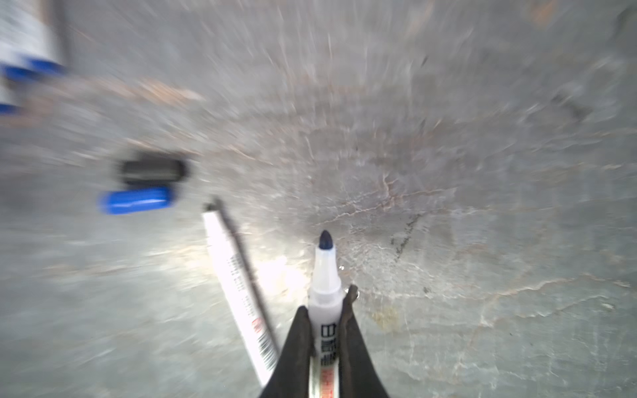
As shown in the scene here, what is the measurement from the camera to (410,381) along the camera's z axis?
0.17m

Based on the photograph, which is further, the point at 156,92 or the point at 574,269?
the point at 574,269

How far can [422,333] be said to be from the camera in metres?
0.16

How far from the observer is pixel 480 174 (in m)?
0.15

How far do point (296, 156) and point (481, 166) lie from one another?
12.3cm

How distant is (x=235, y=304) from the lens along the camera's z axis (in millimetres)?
142

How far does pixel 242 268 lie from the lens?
15.2 cm

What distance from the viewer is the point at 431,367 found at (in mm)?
167

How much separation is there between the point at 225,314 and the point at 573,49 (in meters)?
0.28

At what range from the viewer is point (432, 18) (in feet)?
0.45

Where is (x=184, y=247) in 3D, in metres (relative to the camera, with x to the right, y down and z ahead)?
(-0.092, 0.035, 0.149)

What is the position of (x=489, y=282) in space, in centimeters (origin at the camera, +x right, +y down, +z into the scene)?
(11.9, 6.1, 16.0)

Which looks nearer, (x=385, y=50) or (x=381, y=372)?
(x=385, y=50)

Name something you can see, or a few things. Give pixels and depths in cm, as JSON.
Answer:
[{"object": "blue-tipped pen", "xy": [323, 275], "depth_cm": 8.1}]

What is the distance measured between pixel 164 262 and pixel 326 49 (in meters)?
0.17

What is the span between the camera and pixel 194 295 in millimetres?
153

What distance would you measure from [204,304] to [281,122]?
128 millimetres
